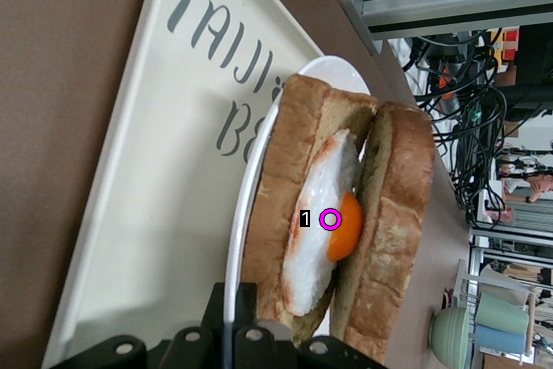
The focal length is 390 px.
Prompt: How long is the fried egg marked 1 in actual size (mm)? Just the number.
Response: 87

